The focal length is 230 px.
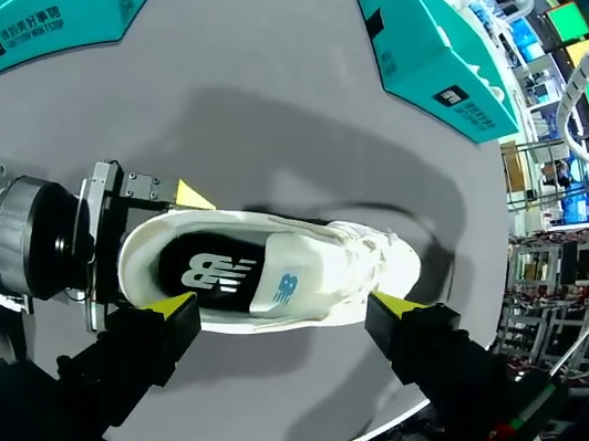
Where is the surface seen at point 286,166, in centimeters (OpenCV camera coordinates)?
(-0.9, -5.8, 24.7)

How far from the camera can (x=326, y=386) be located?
25.4cm

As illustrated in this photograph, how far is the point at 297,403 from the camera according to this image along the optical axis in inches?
9.37

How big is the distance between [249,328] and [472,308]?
0.547m

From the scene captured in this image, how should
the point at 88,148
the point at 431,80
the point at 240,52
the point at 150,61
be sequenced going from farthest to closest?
the point at 431,80
the point at 240,52
the point at 150,61
the point at 88,148

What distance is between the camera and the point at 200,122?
8.42 inches

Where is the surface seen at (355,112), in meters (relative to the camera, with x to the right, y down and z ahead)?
(0.085, -0.147, 0.290)

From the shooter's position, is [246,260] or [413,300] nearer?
[246,260]

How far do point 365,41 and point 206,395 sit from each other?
0.581 m

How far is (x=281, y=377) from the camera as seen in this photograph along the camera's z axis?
0.762 ft

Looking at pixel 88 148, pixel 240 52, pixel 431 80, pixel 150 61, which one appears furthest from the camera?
pixel 431 80

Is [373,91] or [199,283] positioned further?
[373,91]

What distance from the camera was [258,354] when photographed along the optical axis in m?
0.224

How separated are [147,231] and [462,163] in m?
0.545

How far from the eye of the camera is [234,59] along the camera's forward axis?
229 millimetres

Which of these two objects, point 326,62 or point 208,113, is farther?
point 326,62

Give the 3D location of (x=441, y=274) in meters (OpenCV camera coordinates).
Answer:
(0.260, 0.097, 0.349)

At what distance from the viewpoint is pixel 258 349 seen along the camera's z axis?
8.84 inches

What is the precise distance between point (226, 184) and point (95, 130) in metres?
0.163

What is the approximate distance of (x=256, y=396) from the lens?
21.9cm

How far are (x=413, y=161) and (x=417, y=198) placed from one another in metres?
0.058

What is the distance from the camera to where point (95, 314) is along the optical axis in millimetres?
118

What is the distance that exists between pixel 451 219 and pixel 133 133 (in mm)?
497
